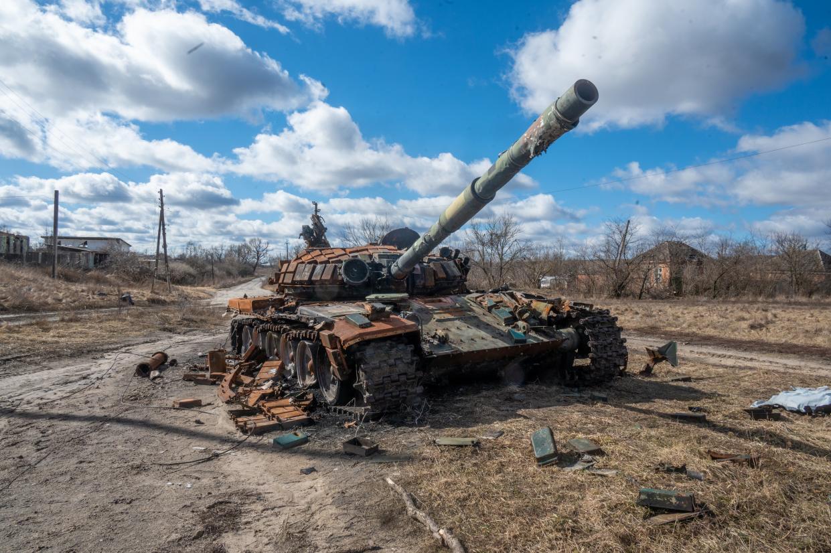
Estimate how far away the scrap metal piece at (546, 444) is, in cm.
514.1
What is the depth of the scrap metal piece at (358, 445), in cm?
559.4
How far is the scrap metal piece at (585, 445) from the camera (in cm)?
530.1
